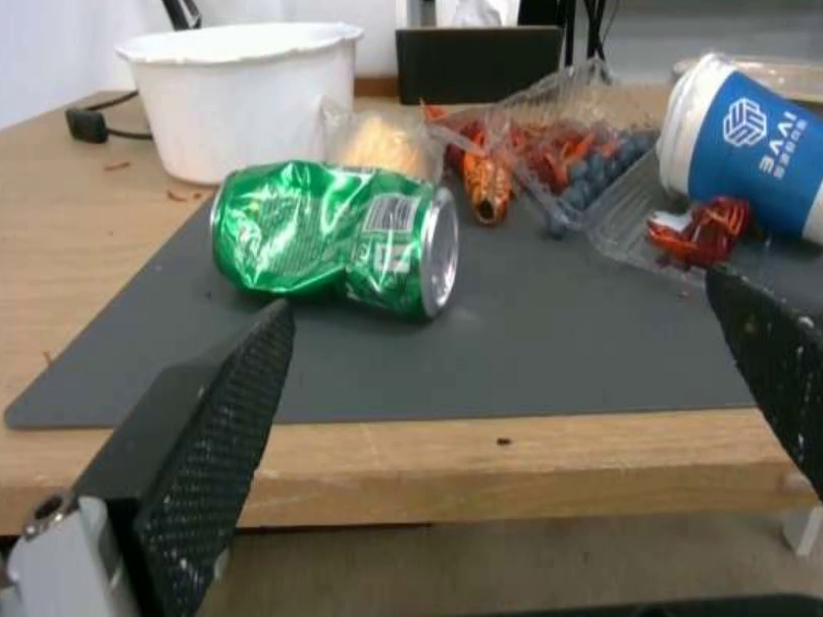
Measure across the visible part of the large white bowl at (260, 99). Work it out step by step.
Real span: about 18.1 cm
Edge pixels: (147, 112), (351, 90)
Span in pixels = sqrt((351 - 147)^2 + (112 - 90)^2) = 205 px
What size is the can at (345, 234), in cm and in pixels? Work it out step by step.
Real span: about 14.6 cm
Edge pixels: (211, 212), (458, 253)
Span in pixels = sqrt((458 - 211)^2 + (253 - 212)^2) = 250 px
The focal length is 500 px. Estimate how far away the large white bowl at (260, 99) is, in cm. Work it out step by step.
Distance from the camera = focal length * real span / span in pixels = 500 * 18.1 / 205 = 44.1 cm
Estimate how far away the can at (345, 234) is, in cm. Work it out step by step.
Distance from the camera = focal length * real span / span in pixels = 500 * 14.6 / 250 = 29.2 cm
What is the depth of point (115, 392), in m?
0.241
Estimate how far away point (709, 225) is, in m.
0.324
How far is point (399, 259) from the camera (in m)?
0.261
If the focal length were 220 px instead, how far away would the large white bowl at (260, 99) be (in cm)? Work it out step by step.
Distance from the camera = focal length * real span / span in pixels = 220 * 18.1 / 205 = 19.4 cm
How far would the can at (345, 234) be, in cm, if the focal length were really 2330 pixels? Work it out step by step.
Distance from the camera = focal length * real span / span in pixels = 2330 * 14.6 / 250 = 136.1 cm
